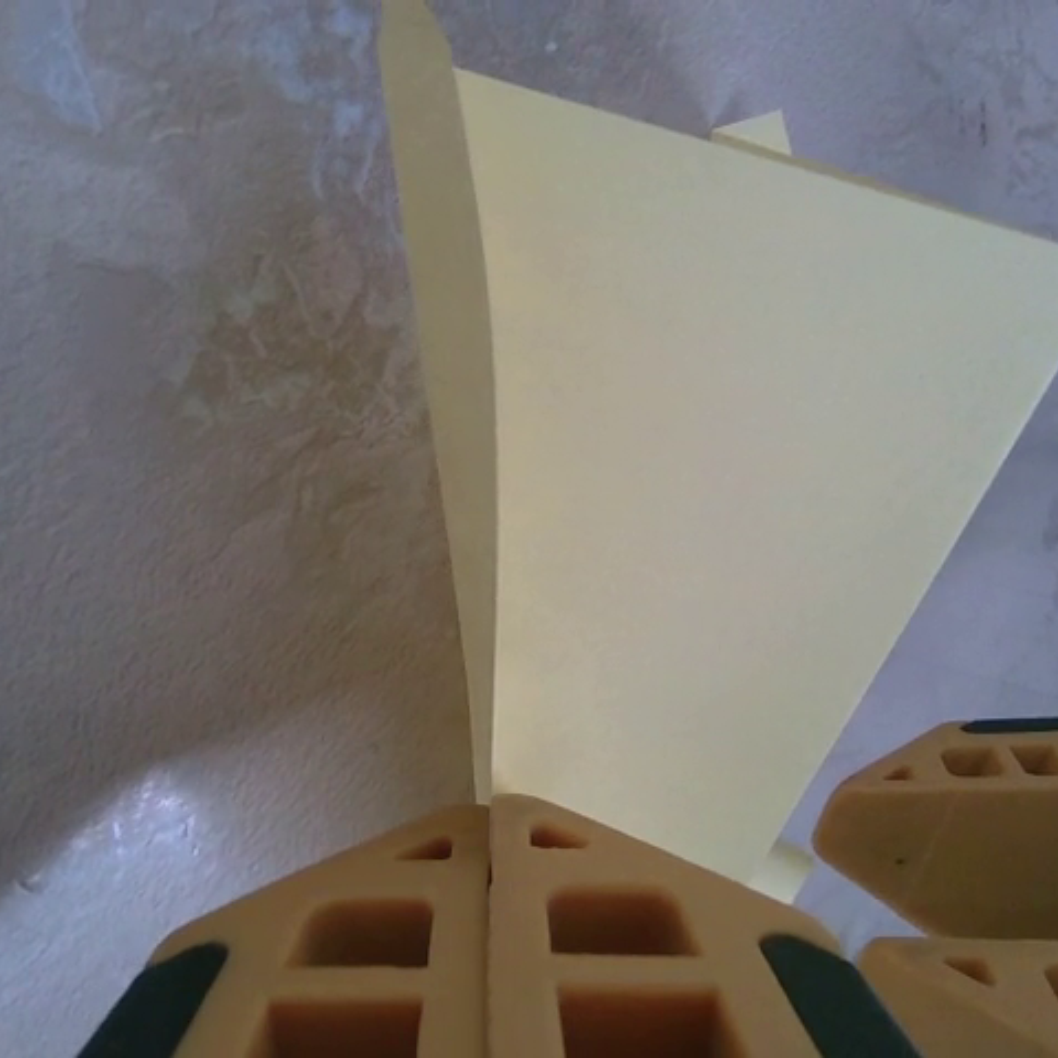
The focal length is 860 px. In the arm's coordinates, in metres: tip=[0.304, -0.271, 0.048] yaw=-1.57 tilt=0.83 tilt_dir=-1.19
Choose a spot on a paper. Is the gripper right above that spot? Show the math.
Paper: at (774, 369)
Where the gripper would land: (319, 748)
Gap right in the image ≈ 0.082 m
Gap up in the image ≈ 0.051 m
Image right, in the arm's axes = (cos(yaw), sin(yaw)) = (cos(-1.57), sin(-1.57)) = (0.001, -1.000)
Image up, in the arm's axes = (-sin(yaw), cos(yaw)) = (1.000, 0.001)
Move = gap right × image right + gap up × image up = 0.082 × (0.001, -1.000) + 0.051 × (1.000, 0.001) = (0.051, -0.082) m
New position = tip + move = (0.304, -0.271) + (0.051, -0.082) = (0.355, -0.353) m
Distance to move = √(0.051² + (-0.082)²) = 0.097 m
Lined up (within 0.02 m)? 0.097 ≥ 0.02, so no
